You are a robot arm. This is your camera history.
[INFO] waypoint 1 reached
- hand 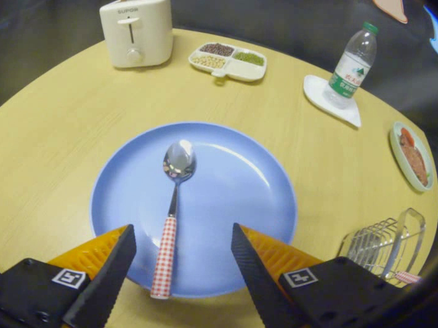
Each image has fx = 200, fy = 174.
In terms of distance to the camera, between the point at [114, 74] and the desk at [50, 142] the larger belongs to the point at [114, 74].
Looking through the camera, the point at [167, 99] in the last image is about 0.300 m away.
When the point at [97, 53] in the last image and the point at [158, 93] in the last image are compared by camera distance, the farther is the point at [97, 53] in the last image.
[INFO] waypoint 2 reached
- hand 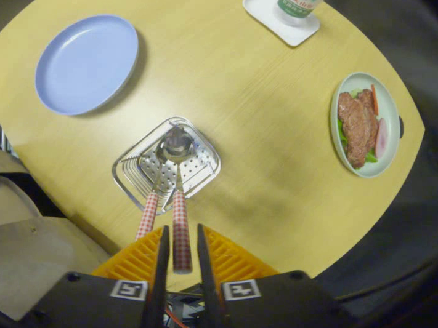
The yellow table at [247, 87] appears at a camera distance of 0.286 m.
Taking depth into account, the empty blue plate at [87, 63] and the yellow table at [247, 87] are 0.275 m apart.
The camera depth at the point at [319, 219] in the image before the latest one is 0.223 m.
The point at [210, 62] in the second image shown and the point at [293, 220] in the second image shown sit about 0.330 m from each other.
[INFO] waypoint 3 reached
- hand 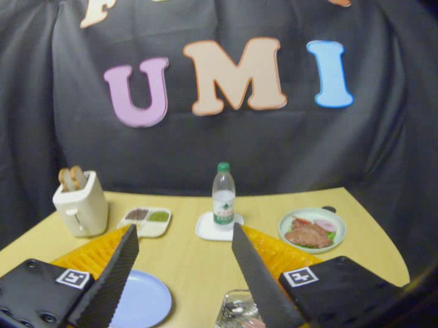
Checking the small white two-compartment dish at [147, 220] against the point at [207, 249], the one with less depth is the point at [207, 249].
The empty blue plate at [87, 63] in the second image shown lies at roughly 0.247 m from the camera.
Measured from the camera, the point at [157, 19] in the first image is 0.253 m away.
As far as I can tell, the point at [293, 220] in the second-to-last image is 0.328 m from the camera.
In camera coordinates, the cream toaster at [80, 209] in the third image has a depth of 0.458 m.
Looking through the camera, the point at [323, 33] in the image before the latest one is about 0.277 m away.
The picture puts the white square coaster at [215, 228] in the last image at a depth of 0.568 m.
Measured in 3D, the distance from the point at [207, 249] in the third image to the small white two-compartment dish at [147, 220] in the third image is 0.230 m.
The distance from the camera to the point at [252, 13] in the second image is 0.258 m.
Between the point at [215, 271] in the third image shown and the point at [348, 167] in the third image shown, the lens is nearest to the point at [215, 271] in the third image shown.
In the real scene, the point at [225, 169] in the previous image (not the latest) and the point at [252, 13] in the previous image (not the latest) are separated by 0.322 m, point to point.
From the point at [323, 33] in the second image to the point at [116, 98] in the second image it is 0.418 m.
